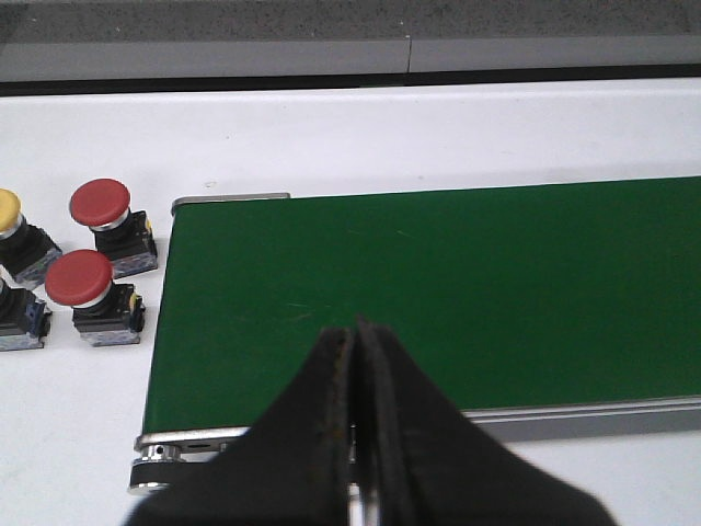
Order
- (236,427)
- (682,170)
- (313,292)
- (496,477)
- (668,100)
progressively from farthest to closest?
(668,100), (682,170), (313,292), (236,427), (496,477)

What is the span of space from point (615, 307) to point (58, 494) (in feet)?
1.138

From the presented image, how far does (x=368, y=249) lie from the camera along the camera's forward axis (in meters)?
0.339

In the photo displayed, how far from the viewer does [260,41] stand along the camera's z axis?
0.479 metres

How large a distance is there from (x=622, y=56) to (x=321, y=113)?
0.295 metres

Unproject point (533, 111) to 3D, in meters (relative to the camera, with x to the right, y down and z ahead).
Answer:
(0.171, -0.119, 0.506)

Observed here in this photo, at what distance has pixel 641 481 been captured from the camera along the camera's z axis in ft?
1.071

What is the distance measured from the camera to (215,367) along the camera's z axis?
29.6 centimetres

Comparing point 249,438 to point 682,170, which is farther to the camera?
point 682,170

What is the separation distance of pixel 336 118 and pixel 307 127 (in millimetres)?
29

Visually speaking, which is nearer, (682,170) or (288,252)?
(288,252)

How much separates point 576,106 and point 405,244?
27.7cm

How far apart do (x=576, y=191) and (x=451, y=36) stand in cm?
20.2

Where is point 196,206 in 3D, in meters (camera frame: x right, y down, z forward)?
(-0.103, -0.021, 0.357)

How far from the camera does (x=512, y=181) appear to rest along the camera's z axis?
1.505ft

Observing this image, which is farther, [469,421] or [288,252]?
[288,252]

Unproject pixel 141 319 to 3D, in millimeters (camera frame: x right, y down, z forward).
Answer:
(-146, 56, 377)

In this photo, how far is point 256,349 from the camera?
0.302 meters

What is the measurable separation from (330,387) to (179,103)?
47.6cm

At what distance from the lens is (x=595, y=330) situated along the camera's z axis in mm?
308

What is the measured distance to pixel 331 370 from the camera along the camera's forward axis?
0.095 meters

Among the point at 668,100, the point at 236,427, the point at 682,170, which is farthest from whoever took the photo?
the point at 668,100

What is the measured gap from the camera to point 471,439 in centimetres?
7.3
